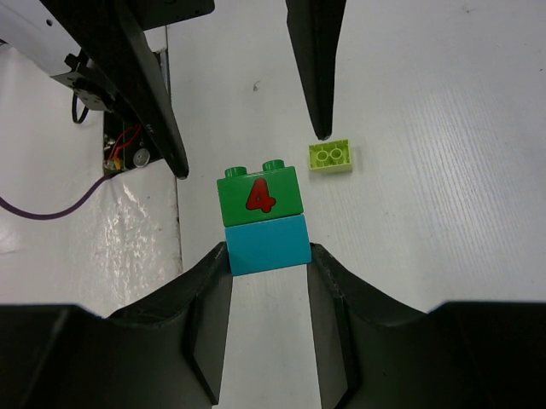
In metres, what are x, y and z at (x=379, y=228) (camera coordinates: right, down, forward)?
(0.118, 0.028, 0.364)

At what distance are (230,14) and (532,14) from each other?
396 millimetres

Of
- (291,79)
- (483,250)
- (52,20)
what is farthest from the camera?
(291,79)

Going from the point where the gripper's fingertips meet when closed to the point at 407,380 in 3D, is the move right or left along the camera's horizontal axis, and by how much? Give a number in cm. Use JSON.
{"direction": "right", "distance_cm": 1.9}

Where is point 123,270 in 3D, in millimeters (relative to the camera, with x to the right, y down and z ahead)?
(-206, 95, 469)

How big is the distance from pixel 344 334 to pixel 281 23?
506 millimetres

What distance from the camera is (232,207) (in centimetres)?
13.2

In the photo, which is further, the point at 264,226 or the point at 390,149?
the point at 390,149

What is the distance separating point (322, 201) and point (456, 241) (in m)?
0.145

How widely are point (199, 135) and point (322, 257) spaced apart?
1.317ft

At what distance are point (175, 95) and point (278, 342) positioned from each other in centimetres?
38.9

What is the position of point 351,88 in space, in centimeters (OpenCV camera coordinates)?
(10.2, -14.4, 41.9)

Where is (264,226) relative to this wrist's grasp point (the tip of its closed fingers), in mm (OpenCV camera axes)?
(-2, -12, -18)

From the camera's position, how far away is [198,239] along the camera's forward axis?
0.440 metres

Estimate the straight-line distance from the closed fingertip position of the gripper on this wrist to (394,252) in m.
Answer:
0.244

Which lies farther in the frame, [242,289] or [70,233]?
[70,233]

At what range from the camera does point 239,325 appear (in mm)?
390

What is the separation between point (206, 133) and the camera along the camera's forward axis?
0.481m

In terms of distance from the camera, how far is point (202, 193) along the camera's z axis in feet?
1.497

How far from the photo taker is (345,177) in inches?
15.42

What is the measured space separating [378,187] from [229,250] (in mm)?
283

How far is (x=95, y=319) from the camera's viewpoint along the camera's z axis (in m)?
0.041

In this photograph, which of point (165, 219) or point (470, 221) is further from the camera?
point (165, 219)

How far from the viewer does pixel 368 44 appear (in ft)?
1.399

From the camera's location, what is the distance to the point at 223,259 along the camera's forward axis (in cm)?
12.3

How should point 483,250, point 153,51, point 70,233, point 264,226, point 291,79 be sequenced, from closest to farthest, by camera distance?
point 264,226 → point 483,250 → point 291,79 → point 70,233 → point 153,51

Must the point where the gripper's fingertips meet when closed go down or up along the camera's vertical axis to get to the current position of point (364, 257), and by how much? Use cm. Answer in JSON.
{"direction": "down", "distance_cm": 3.8}
